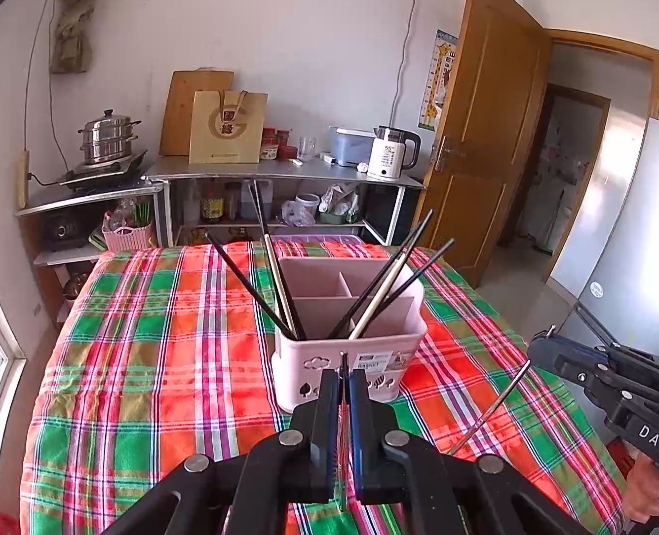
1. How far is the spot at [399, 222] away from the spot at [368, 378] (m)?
Approximately 1.25 m.
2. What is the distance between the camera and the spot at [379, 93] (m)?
Its depth is about 1.48 m.
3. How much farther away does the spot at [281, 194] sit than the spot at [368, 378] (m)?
1.27 m more distance.
